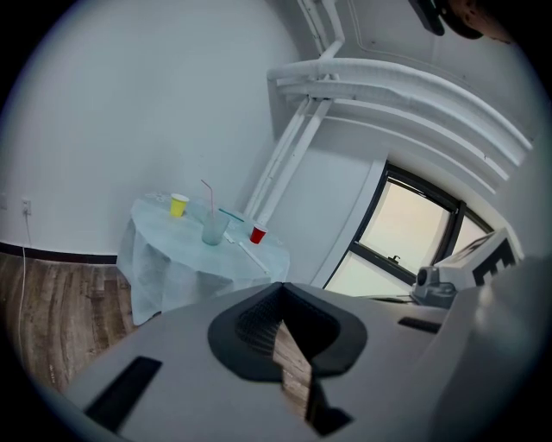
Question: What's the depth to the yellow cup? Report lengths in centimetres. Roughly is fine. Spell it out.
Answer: Forty-two centimetres.

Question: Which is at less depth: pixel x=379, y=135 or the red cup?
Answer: The red cup.

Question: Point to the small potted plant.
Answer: No small potted plant in view.

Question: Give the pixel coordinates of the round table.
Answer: x=164, y=260

